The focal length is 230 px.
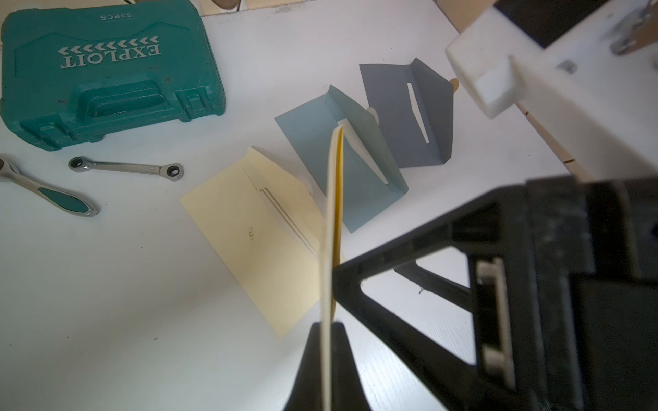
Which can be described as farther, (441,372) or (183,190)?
(183,190)

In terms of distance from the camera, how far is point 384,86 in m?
0.43

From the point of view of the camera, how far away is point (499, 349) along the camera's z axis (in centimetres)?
6.4

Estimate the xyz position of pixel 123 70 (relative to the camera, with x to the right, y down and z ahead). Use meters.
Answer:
(-0.273, -0.168, 0.305)

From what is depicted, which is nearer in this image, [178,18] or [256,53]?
[178,18]

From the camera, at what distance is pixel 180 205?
0.31 meters

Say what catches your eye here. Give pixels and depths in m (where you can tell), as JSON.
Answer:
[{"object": "wrench", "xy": [125, 166], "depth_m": 0.310}, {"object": "cream envelope", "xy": [331, 228]}, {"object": "white table", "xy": [107, 302], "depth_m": 0.263}, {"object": "ratchet", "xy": [47, 189]}]

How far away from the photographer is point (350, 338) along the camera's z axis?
0.934 feet

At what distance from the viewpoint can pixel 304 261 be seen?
1.009 feet

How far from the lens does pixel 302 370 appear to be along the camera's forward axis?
68 mm

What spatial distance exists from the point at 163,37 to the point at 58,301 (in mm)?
346

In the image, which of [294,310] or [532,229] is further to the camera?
[294,310]

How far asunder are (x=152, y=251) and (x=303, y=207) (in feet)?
0.65

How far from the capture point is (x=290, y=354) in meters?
0.27

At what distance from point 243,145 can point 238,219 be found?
0.11 metres

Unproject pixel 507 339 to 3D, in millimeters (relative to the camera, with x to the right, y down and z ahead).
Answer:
(46, 32, 58)

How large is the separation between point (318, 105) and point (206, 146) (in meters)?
0.19

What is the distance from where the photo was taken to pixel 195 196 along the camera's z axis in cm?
31.5
